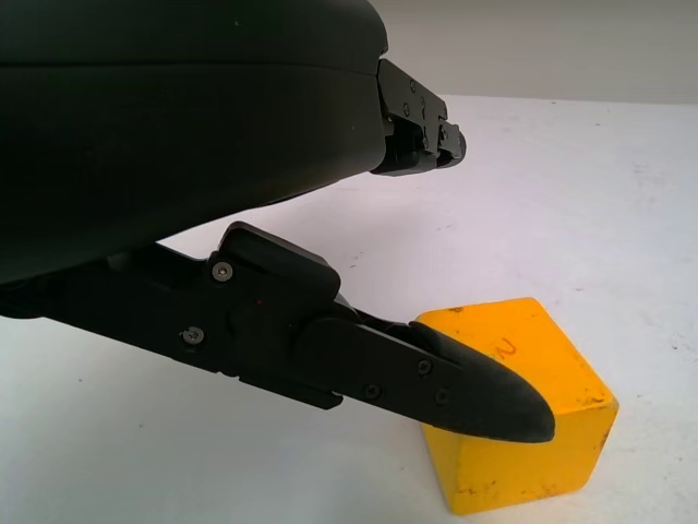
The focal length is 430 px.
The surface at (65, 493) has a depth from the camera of 162mm.
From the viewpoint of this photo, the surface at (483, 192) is 321mm away.
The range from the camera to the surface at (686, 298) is 211mm.
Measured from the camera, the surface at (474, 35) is 467mm away.
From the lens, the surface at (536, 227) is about 280mm away.
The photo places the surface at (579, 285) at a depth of 233mm.
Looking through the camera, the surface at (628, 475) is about 151mm away.
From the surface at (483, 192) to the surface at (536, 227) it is 55mm.
